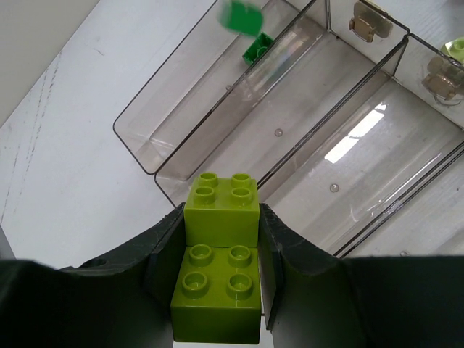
width of the joined lime brick near column 221, row 209 in scene (centimetres): 3
